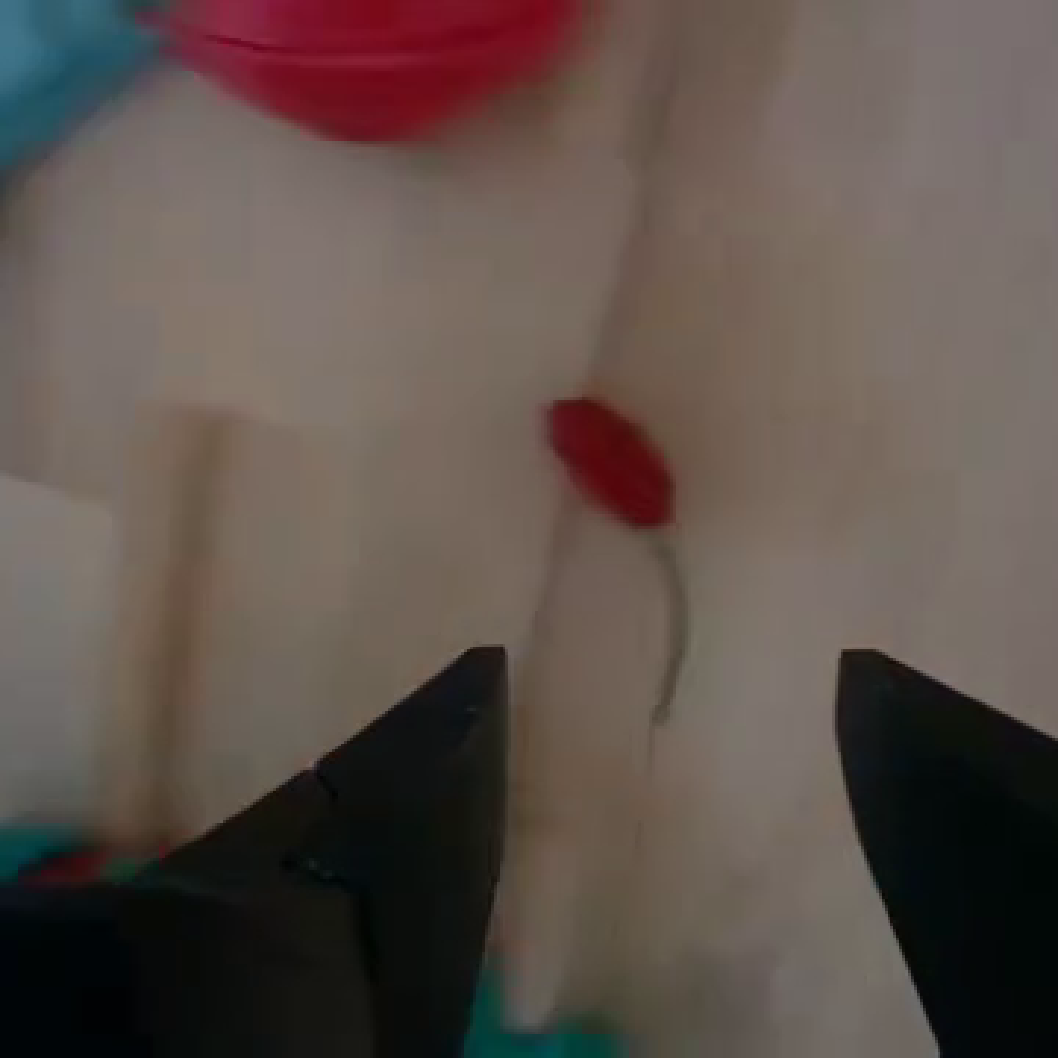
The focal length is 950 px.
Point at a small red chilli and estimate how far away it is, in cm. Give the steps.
Pixel: (618, 471)
Endpoints: (554, 403), (671, 519)
Span in the image = sqrt((671 - 554)**2 + (519 - 403)**2) = 165 px
Physical span ~ 3.3 cm
Distance from the camera = focal length * physical span / span in the image = 950 * 3.3 / 165 = 19.0 cm
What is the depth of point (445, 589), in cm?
20.4
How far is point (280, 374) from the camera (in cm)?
19.7
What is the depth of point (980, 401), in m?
0.18
